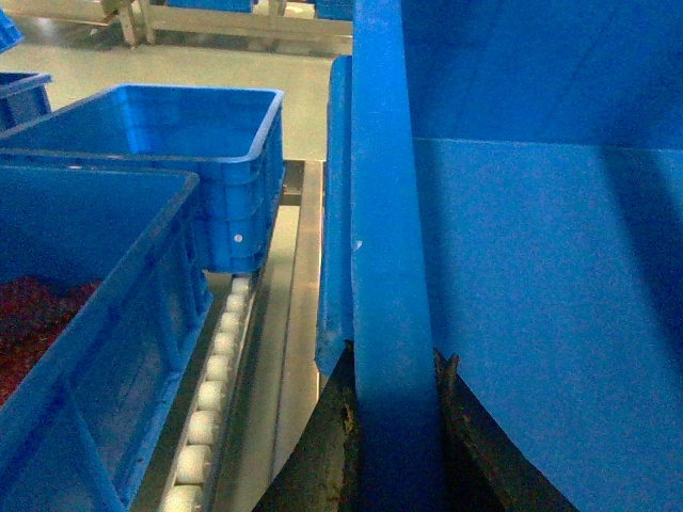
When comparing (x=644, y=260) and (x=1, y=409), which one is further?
(x=644, y=260)

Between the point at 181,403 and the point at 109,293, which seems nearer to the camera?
the point at 109,293

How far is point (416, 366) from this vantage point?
0.080m

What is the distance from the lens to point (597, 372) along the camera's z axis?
9.89 inches

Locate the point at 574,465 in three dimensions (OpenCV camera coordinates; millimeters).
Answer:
(116, 105, 224)

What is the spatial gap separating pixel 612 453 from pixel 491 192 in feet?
0.578

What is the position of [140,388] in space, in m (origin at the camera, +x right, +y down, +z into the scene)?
(-0.171, 0.100, 0.348)

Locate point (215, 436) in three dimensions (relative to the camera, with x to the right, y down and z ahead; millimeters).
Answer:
(-124, 156, 391)

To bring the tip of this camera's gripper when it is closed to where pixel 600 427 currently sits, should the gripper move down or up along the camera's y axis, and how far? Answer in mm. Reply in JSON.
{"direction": "down", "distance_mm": 66}

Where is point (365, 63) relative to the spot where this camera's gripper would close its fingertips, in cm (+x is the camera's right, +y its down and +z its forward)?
(-0.5, -8.4, 3.0)

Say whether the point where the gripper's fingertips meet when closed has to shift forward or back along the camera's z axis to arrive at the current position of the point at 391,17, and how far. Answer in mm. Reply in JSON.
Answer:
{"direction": "forward", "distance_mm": 45}

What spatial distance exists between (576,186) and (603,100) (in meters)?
0.068

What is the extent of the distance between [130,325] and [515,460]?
12.38 inches

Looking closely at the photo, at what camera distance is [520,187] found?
1.020ft

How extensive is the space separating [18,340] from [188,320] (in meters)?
0.158

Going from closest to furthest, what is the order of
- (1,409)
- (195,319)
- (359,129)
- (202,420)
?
(359,129)
(1,409)
(202,420)
(195,319)

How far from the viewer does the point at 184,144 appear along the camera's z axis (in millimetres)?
883

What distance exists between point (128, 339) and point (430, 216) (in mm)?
237

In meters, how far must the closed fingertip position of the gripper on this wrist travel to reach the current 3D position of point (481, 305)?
0.181

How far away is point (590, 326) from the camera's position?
0.873ft

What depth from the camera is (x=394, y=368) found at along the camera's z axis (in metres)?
0.079

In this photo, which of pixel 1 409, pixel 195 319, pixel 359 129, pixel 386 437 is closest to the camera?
pixel 386 437

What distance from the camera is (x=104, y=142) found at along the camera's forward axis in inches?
30.09

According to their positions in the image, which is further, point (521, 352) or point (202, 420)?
point (202, 420)

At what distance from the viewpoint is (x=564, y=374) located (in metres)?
0.248

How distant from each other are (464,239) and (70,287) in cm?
48.2

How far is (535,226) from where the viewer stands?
0.298 m
